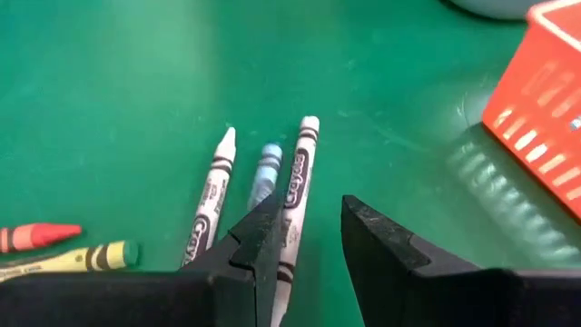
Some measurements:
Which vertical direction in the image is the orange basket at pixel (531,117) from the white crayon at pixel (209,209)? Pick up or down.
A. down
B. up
B
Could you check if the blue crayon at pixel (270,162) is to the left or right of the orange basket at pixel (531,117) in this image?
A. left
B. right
A
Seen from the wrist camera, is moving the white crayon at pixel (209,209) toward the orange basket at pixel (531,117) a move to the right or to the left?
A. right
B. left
A
